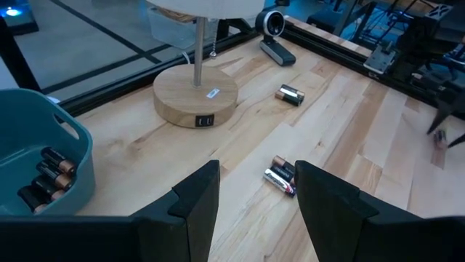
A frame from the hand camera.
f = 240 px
Horizontally, the black-and-copper battery at pixel [49, 153] falls on this side of the gripper in the photo: left
The gripper backs away from the copper-topped battery at pixel [34, 197] by moving to the right.
Decreasing the gripper's distance from the teal bin at pixel [33, 131] requires a lateral move to the left.
